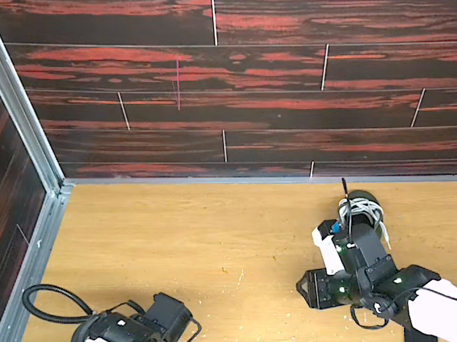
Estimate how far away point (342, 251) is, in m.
0.691
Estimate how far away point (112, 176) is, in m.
1.261
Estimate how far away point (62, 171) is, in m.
1.247
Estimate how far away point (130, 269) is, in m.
1.059
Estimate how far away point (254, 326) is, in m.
0.964
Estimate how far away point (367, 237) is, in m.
0.672
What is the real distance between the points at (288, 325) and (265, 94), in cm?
50.4
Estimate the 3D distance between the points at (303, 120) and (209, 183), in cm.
29.5
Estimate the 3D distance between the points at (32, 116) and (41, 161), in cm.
12.5
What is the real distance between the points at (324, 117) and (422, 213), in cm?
34.1
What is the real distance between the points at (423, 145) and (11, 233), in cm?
100.6
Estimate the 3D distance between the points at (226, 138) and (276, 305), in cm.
42.7
